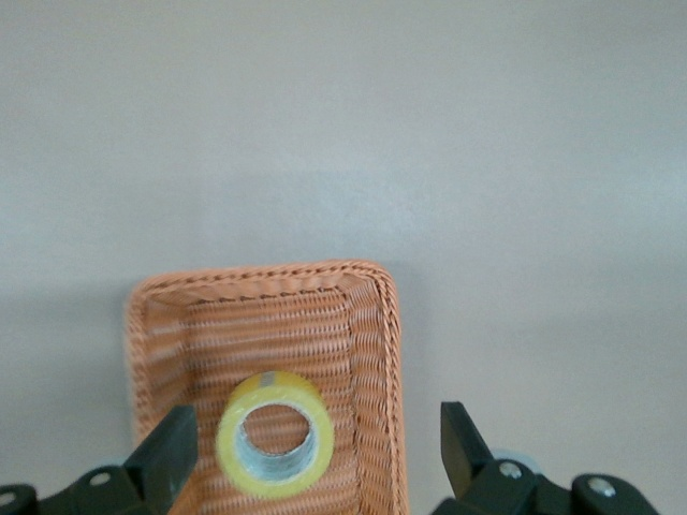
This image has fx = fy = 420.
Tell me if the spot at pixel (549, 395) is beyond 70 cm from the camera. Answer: No.
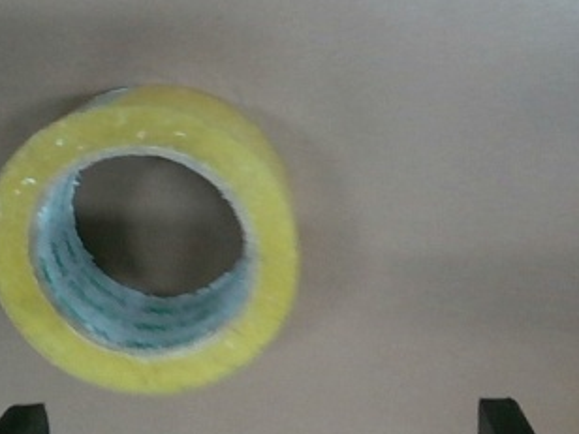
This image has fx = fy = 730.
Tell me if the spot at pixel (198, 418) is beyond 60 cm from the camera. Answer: No.
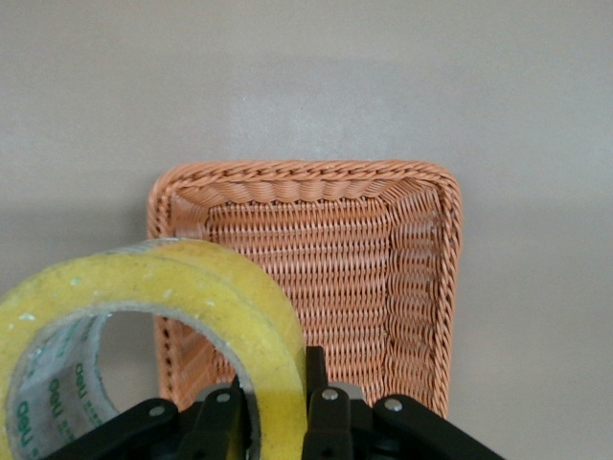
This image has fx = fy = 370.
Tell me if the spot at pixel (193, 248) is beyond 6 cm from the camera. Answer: Yes.
